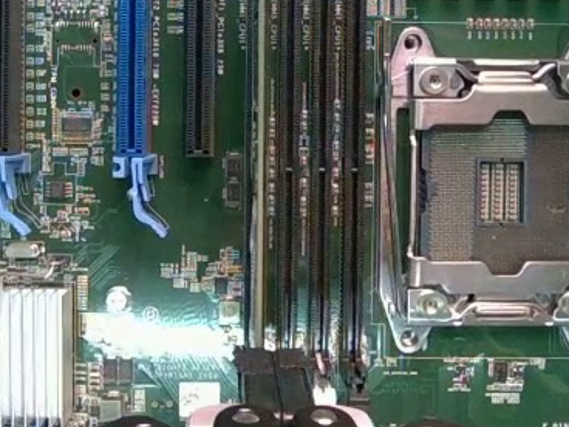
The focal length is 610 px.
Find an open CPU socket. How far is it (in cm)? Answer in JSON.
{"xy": [501, 189], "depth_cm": 19.4}
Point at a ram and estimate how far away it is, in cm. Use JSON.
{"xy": [260, 119], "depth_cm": 17.4}
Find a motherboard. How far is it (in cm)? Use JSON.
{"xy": [152, 328], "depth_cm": 19.7}
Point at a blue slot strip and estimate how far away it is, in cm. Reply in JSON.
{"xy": [130, 3], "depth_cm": 19.0}
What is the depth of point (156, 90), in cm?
19.6
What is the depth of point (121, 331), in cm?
19.7
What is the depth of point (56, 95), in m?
0.20
